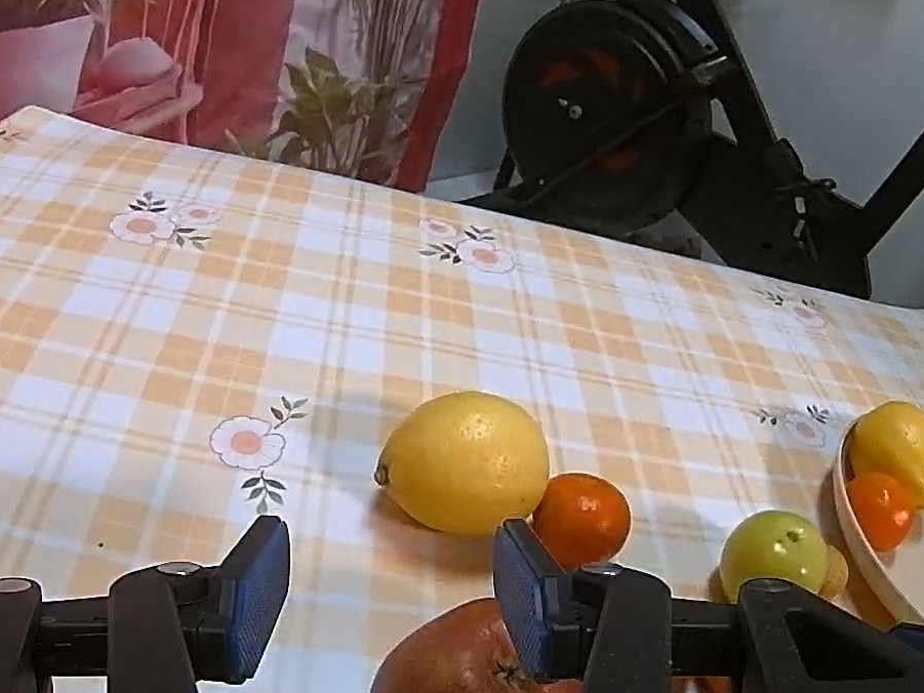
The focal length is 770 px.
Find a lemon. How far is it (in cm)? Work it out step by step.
Position in the image: (468, 462)
Opposite edges: (414, 519), (524, 410)
Size in pixels = sqrt((524 - 414)**2 + (519 - 410)**2) = 155 px
Real size ~ 5.9 cm
Depth = focal length * real size / size in pixels = 770 * 5.9 / 155 = 29.3 cm
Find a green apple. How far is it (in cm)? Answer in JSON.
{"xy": [781, 545], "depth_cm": 27.4}
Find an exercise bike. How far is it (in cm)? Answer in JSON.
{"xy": [616, 143], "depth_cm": 140.5}
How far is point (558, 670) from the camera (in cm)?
10.4
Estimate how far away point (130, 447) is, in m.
0.30
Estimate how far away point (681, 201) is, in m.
1.41
